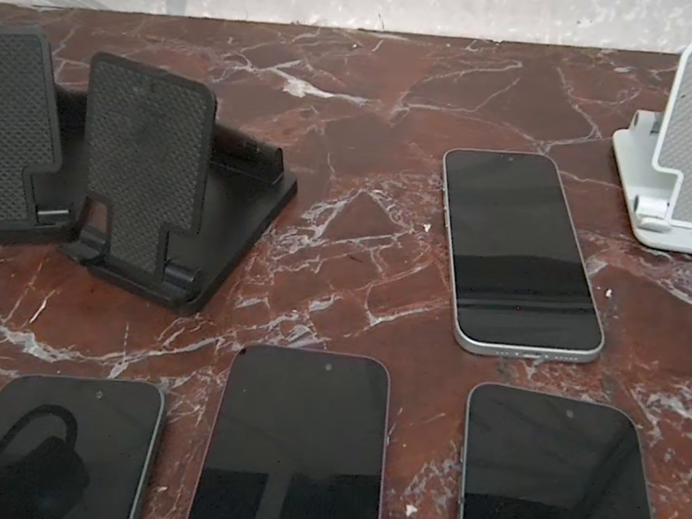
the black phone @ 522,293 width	7 cm.
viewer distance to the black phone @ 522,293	32 cm.
